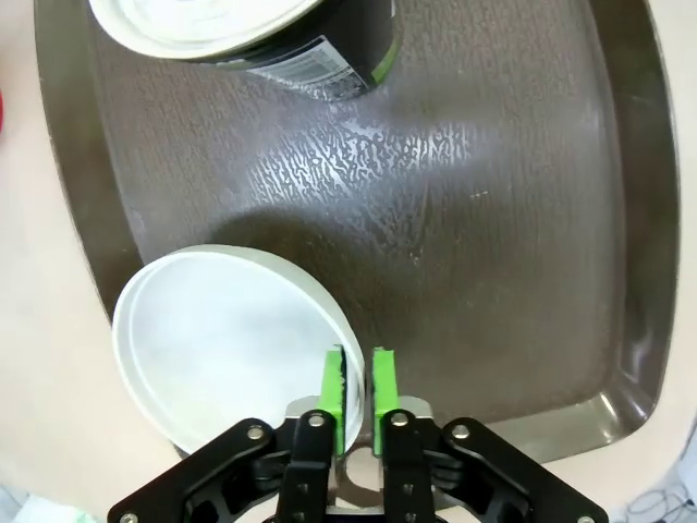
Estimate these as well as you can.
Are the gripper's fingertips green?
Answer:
Yes, bright green.
So how far is the bowl near (223, 341) from the tray near (490, 218) (centimetres)?
Answer:
12.9 cm
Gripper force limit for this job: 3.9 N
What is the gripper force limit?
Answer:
The gripper force limit is 3.9 N.
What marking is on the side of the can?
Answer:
There is a barcode on a pale label.
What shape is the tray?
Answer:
Roughly square with rounded corners.
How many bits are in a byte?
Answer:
Eight bits.
Depth estimate for the tray near (490, 218), please. [centimetres]
Answer:
16.4 cm
